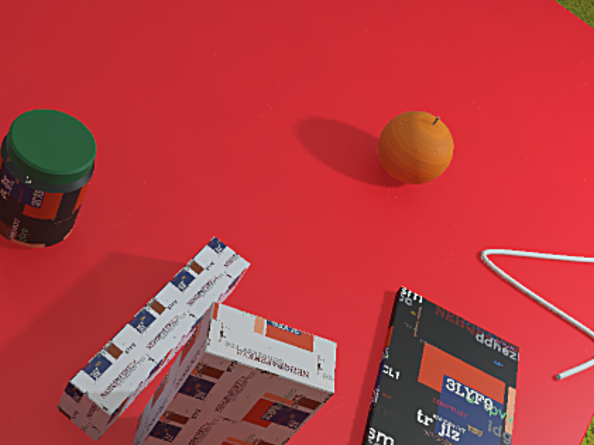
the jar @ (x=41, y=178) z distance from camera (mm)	624
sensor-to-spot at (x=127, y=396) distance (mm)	593
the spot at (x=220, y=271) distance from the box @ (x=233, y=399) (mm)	184
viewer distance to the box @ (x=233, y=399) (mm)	534
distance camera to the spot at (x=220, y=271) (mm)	702
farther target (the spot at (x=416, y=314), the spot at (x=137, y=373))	spot at (x=416, y=314)
